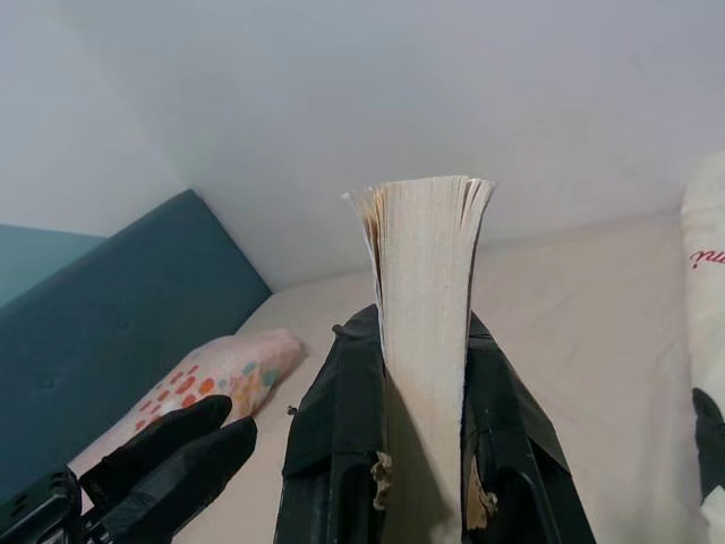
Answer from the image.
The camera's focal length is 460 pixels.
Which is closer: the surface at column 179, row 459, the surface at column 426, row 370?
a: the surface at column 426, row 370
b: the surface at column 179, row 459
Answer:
a: the surface at column 426, row 370
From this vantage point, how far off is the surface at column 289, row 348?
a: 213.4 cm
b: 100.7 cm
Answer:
b: 100.7 cm
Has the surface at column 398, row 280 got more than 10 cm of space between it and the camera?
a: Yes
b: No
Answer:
b: No
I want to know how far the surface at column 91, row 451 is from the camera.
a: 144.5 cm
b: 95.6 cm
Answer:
b: 95.6 cm
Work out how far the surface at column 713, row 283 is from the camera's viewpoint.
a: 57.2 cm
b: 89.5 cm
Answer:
a: 57.2 cm
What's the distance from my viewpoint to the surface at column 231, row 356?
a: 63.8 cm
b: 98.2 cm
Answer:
b: 98.2 cm
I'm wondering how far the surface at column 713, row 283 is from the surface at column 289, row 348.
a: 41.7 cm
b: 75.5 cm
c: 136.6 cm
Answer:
b: 75.5 cm
